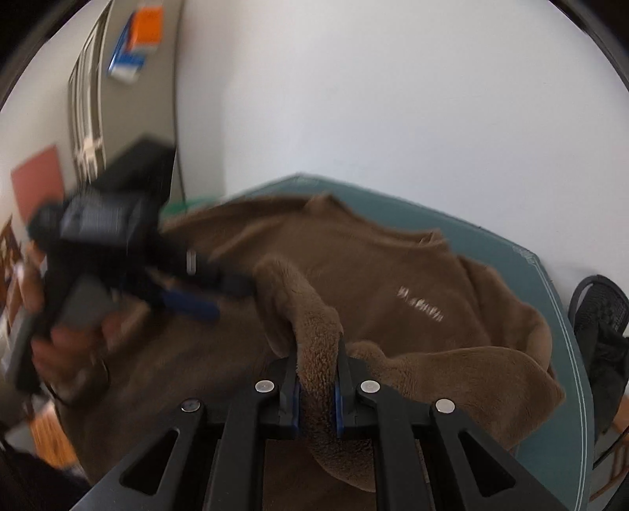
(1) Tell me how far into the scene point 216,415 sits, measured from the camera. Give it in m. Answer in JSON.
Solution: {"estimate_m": 0.062}
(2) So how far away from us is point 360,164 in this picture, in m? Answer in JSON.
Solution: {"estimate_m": 0.666}
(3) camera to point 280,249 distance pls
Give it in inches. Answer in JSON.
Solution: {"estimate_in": 13.4}
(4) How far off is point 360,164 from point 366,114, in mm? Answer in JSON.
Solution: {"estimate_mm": 156}
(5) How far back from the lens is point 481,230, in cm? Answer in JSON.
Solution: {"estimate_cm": 54.5}
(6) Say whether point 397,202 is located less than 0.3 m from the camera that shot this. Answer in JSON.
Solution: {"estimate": false}
